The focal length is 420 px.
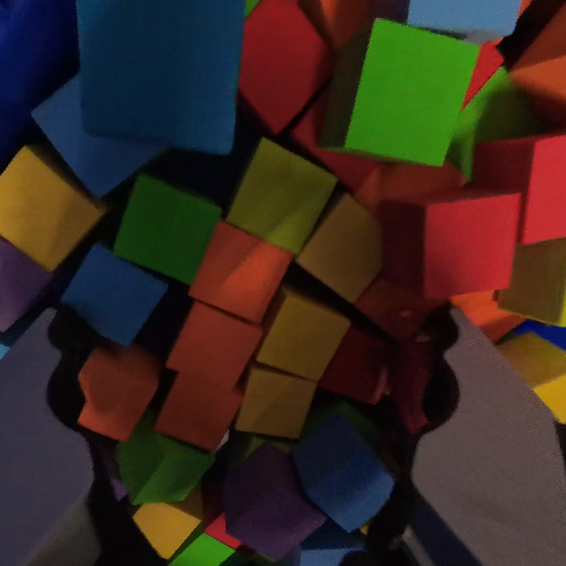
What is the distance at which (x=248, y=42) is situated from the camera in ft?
0.386

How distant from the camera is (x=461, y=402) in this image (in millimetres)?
87

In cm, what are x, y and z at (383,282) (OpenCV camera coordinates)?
(3.2, 0.1, 14.1)

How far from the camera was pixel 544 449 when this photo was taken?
3.02 inches

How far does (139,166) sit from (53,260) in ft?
0.124

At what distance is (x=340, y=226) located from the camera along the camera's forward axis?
0.134 metres

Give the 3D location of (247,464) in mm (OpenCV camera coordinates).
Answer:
(-14, 68, 145)

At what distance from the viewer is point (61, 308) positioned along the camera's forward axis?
12.3 centimetres

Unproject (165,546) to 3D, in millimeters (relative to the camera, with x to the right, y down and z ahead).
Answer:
(-49, 110, 156)

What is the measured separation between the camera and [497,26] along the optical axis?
0.104 metres

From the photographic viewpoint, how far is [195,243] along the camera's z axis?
128mm

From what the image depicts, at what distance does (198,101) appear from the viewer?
0.093 m

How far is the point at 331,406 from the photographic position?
0.159 m
